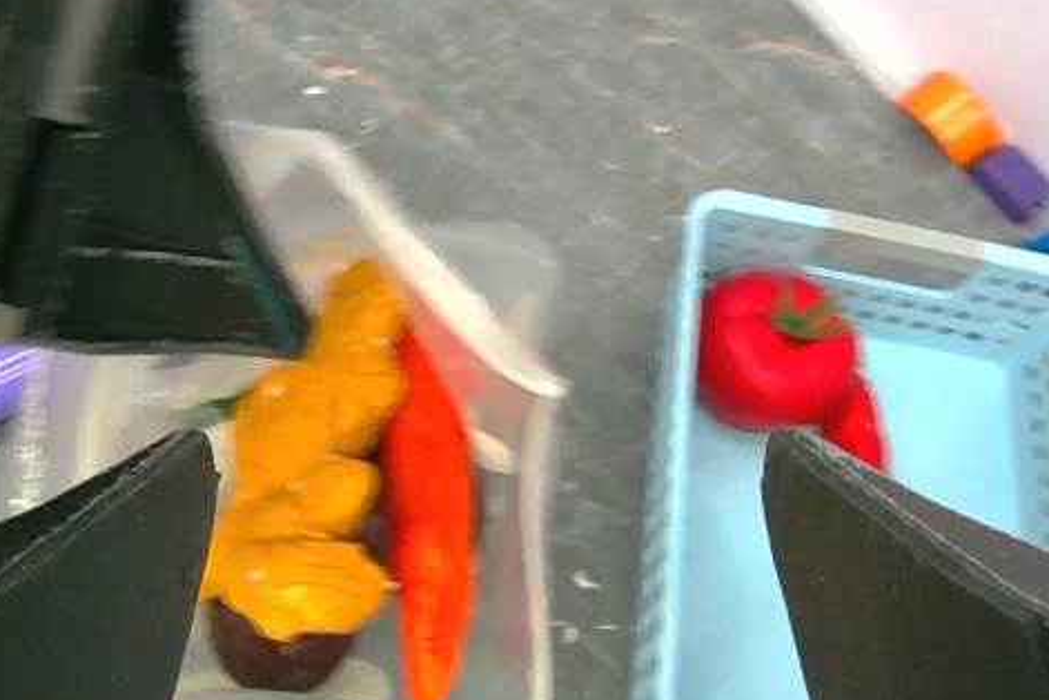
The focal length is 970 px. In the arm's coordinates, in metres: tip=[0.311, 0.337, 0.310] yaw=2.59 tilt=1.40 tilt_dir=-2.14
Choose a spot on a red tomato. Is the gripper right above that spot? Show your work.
Red tomato: pixel (776, 335)
Where the gripper would land: (422, 646)
Offset right in the picture ≈ 0.161 m
Offset up in the picture ≈ 0.159 m
Picture right, in the arm's axes = (cos(yaw), sin(yaw)) = (cos(2.59), sin(2.59)) = (-0.852, 0.524)
Picture up, in the arm's axes = (-sin(yaw), cos(yaw)) = (-0.524, -0.852)
Move = offset right · picture right + offset up · picture up = 0.161 · (-0.852, 0.524) + 0.159 · (-0.524, -0.852) = (-0.220, -0.051) m
Target = tip + move = (0.311, 0.337) + (-0.220, -0.051) = (0.091, 0.286) m
Length of the move = √((-0.220)² + (-0.051)²) = 0.226 m
Lined up (within 0.02 m)? 0.226 ≥ 0.02, so no
